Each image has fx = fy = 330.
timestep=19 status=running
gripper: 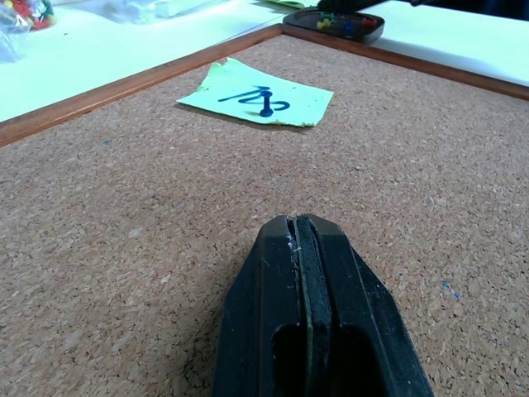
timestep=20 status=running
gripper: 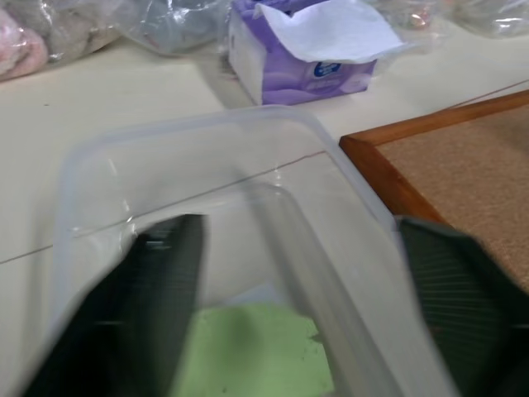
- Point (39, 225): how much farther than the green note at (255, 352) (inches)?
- 1.9 in
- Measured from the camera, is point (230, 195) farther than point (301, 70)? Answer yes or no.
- no
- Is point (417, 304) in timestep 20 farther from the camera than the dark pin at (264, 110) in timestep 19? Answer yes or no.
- no
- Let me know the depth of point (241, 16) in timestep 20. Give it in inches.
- 11.6 in
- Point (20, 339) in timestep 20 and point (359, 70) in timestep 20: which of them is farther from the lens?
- point (359, 70) in timestep 20
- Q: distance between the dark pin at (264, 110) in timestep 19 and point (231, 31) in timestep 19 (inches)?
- 7.1 in
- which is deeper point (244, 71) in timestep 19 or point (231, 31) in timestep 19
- point (231, 31) in timestep 19
